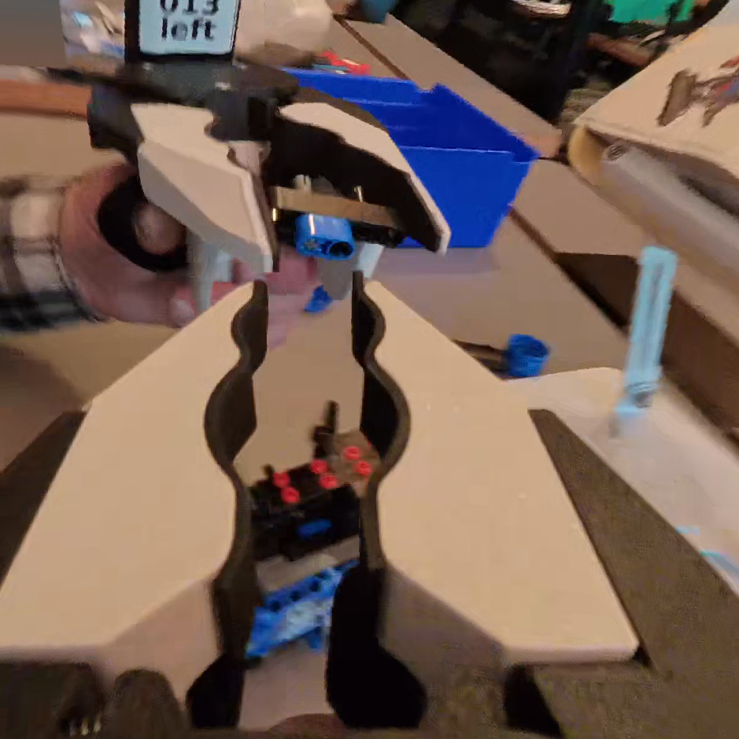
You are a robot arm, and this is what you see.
Order the spot at (410, 593) and the blue bin located at (437, 154) by distance to the camera: which is closest?
the spot at (410, 593)

Order the spot at (406, 629) and the spot at (729, 183) by distance to the camera: which is closest?
the spot at (406, 629)

Order the spot at (282, 288) and the spot at (585, 30) by distance to the camera: which is closest?
the spot at (282, 288)

Order the spot at (718, 396) and the spot at (264, 677) by distance to the camera: which is closest?
the spot at (264, 677)

Using depth, how far is the spot at (729, 183) from the blue bin located at (437, 154)?
11.5 in

So how far is the spot at (718, 396) from the spot at (406, 629)?
20.4 in

